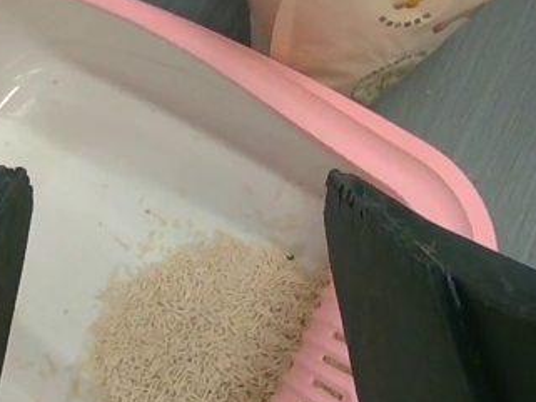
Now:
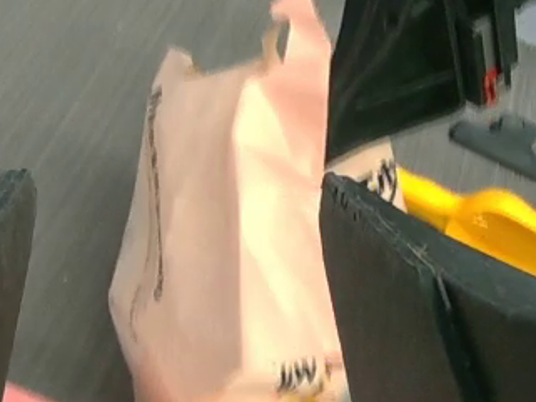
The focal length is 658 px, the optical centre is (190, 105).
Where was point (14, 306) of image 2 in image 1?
on the gripper
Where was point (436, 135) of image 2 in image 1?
out of view
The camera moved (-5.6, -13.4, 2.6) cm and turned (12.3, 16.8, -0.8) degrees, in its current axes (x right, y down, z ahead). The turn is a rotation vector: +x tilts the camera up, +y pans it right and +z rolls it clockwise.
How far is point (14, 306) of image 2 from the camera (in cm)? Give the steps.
Same point in image 1: it moves with the camera, so can't triangulate
Depth ≈ 13.2 cm
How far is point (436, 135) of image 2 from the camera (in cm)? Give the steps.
Same point in image 1: out of view, so can't triangulate
Depth ≈ 58.2 cm
